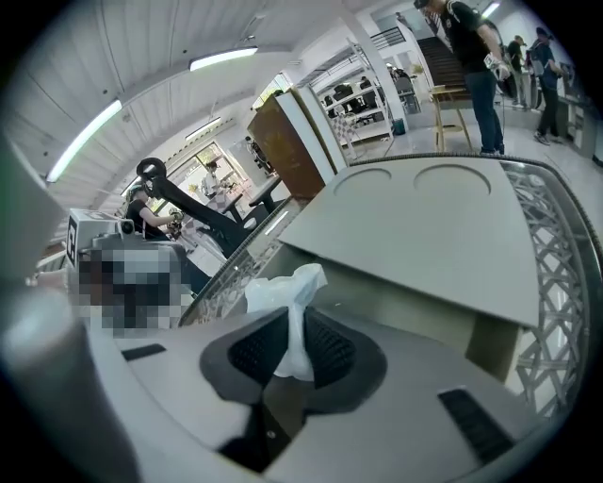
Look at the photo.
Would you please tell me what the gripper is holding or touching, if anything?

The gripper is holding a crumpled white piece of what looks like tissue or thin plastic.

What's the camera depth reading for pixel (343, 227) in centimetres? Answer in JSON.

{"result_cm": 13.5}

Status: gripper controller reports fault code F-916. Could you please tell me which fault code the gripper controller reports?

F-916

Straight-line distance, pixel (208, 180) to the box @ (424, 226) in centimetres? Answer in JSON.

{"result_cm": 384.7}

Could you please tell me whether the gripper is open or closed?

Mostly closed, pinching something

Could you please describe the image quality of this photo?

Fisheye distortion, slightly soft, one area pixelated

